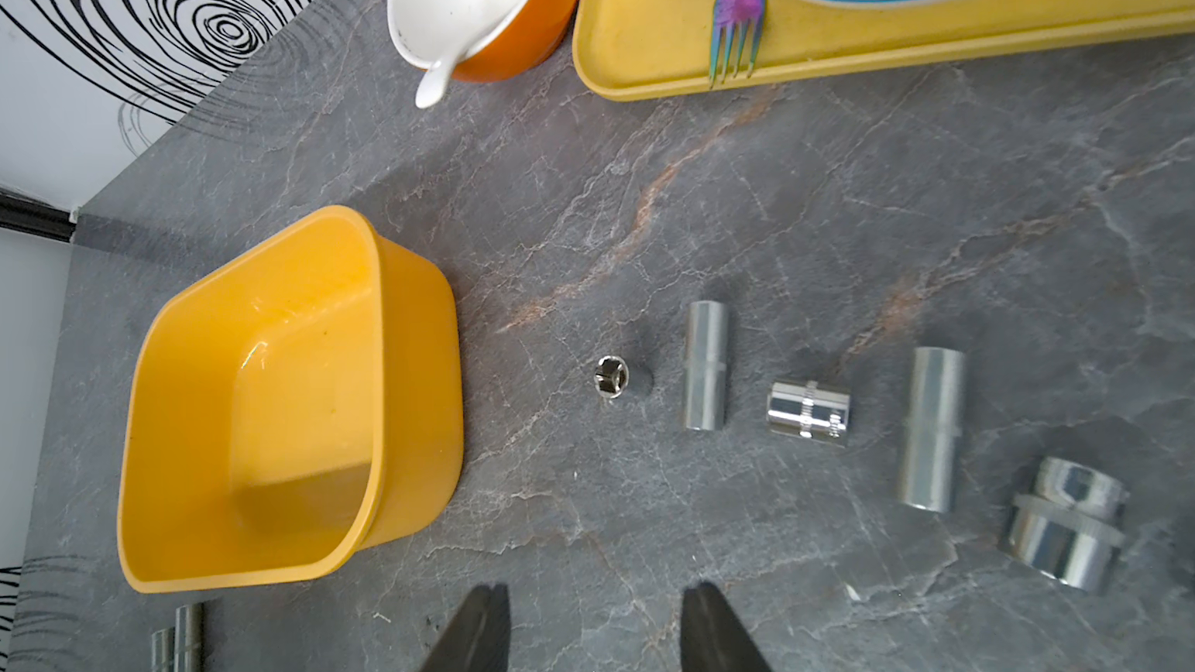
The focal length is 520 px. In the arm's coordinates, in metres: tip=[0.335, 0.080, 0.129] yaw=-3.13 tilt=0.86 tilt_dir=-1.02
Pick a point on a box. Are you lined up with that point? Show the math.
Box: at (420, 365)
Where the gripper would land if lowered straight down: (761, 531)
Gap right in the image ~ -0.142 m
Gap up in the image ~ 0.063 m
Image right, in the arm's axes = (cos(yaw), sin(yaw)) = (cos(-3.13), sin(-3.13)) = (-1.000, -0.012)
Image up, in the arm's axes = (-sin(yaw), cos(yaw)) = (0.012, -1.000)
Move = gap right * image right + gap up * image up = -0.142 * (-1.000, -0.012) + 0.063 * (0.012, -1.000) = (0.143, -0.061) m
New position = tip + move = (0.335, 0.080) + (0.143, -0.061) = (0.478, 0.019) m
Distance to move = sqrt(0.143**2 + (-0.061)**2) = 0.155 m
Lined up (within 0.02 m)? 0.155 >= 0.02, so no
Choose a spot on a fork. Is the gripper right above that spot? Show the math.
Fork: at (736, 29)
Where the gripper would land if lowered straight down: (761, 531)
Gap right in the image ~ 0.005 m (measured parallel to the ground, though from here the point appears left of the landing spot)
Gap up in the image ~ 0.198 m
Image right, in the arm's axes = (cos(yaw), sin(yaw)) = (cos(-3.13), sin(-3.13)) = (-1.000, -0.012)
Image up, in the arm's axes = (-sin(yaw), cos(yaw)) = (0.012, -1.000)
Move = gap right * image right + gap up * image up = 0.005 * (-1.000, -0.012) + 0.198 * (0.012, -1.000) = (-0.003, -0.198) m
New position = tip + move = (0.335, 0.080) + (-0.003, -0.198) = (0.332, -0.118) m
Distance to move = sqrt((-0.003)**2 + (-0.198)**2) = 0.198 m
Lined up (within 0.02 m)? 0.198 >= 0.02, so no
